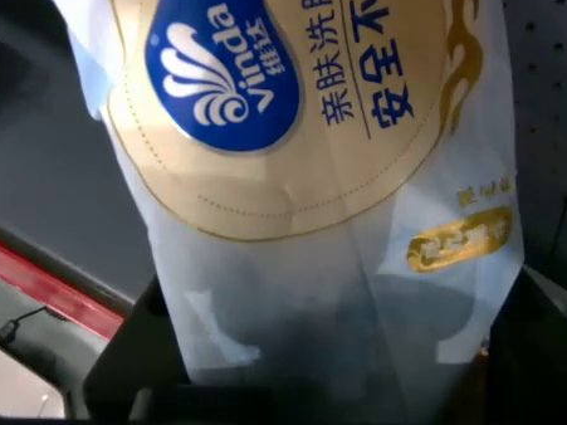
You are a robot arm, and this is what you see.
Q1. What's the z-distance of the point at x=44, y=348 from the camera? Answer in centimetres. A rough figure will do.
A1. The camera is 105 cm from the point at x=44, y=348.

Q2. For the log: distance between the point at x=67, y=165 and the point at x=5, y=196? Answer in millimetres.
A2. About 43 mm apart.

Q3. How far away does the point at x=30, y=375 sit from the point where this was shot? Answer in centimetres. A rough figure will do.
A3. The point at x=30, y=375 sits about 88 cm away.

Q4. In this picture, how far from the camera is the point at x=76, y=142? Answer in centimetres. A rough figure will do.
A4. 30 cm, roughly.

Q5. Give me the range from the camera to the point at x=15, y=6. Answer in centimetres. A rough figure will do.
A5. Estimated at 31 cm.

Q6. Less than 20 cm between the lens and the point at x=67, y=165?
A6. no

